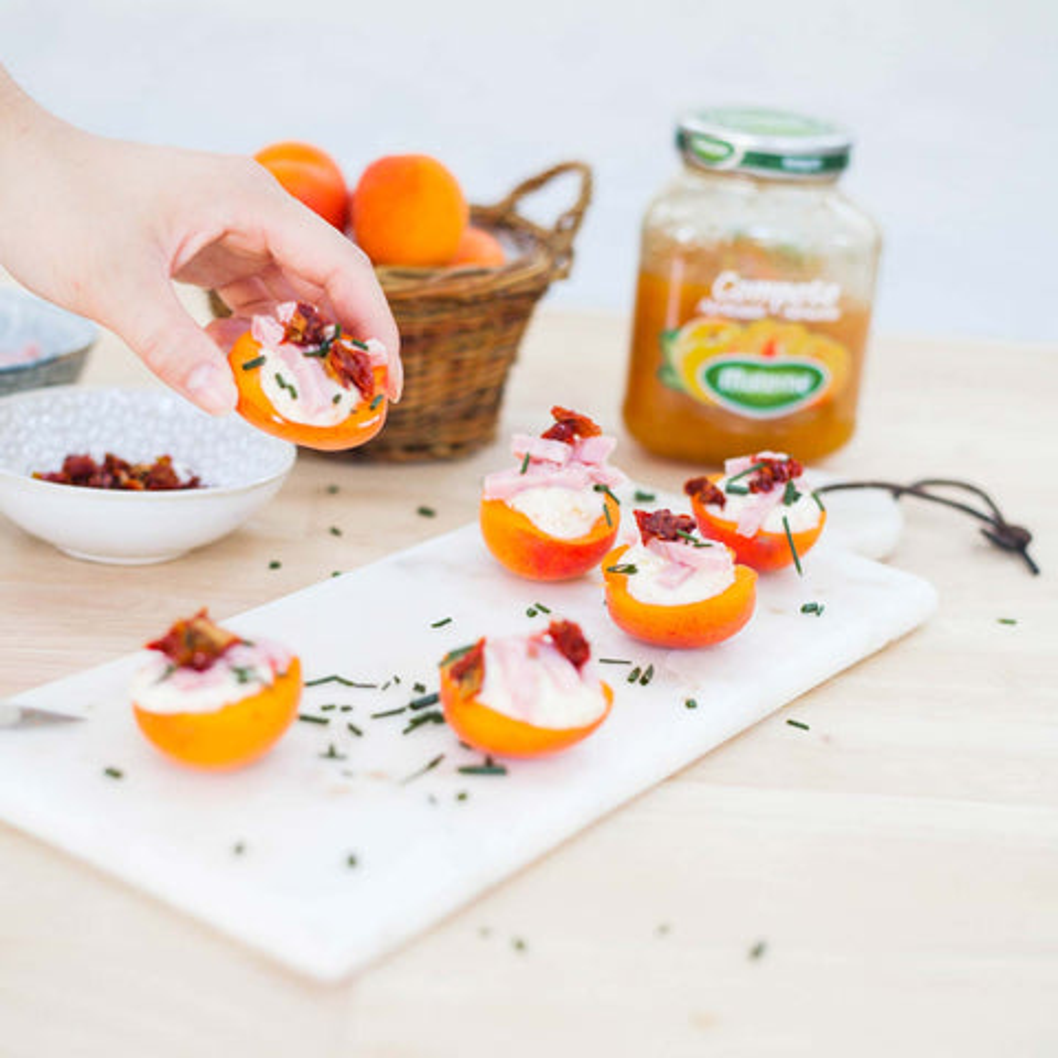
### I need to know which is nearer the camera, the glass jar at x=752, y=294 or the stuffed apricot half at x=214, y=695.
I'd say the stuffed apricot half.

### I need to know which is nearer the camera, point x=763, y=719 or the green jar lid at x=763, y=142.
I'd say point x=763, y=719.

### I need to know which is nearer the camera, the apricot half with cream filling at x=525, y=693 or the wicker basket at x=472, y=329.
I'd say the apricot half with cream filling.

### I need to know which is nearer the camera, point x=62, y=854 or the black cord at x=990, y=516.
I'd say point x=62, y=854.

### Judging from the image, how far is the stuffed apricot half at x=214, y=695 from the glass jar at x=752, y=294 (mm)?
Close to 316 mm.

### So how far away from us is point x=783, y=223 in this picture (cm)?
The camera is 86.4 cm from point x=783, y=223.

